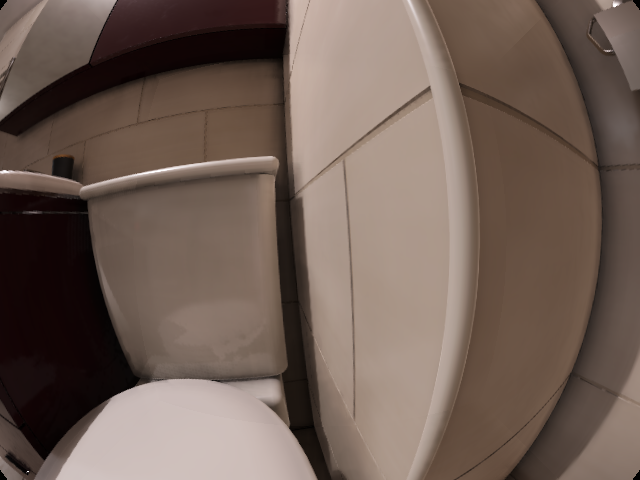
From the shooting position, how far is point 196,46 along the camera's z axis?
1.256 feet

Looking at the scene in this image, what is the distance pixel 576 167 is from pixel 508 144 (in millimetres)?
114

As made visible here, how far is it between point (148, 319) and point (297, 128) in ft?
1.39

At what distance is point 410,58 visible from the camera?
0.07 meters

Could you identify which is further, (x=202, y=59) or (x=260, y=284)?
(x=202, y=59)

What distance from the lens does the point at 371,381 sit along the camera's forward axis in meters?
0.15

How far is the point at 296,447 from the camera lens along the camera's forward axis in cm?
19.4

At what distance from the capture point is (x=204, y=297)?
1.159 ft

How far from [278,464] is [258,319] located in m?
0.24

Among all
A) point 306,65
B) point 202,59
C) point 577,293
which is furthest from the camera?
point 202,59

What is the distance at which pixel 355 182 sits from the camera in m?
0.15

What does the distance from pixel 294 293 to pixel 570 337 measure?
1.797 ft

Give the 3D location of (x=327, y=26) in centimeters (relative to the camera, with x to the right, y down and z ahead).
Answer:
(0.7, -19.7, 15.6)

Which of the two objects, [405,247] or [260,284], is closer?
[405,247]

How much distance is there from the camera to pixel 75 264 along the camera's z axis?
274 millimetres

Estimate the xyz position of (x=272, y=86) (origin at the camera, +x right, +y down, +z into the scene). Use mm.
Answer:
(-123, -397, 518)

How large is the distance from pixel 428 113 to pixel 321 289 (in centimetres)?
24.5

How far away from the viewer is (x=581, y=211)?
0.320ft

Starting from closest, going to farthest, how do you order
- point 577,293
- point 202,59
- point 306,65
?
1. point 577,293
2. point 306,65
3. point 202,59

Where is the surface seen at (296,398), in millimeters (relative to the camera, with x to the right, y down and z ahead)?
(-71, 478, 605)

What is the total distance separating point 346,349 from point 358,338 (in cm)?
4.3

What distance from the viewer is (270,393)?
34.8 centimetres

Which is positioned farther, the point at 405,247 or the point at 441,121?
the point at 405,247
